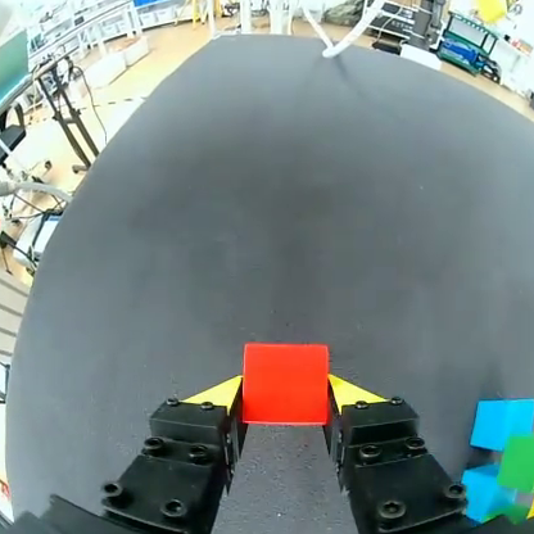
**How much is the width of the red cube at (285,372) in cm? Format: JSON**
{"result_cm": 3.0}

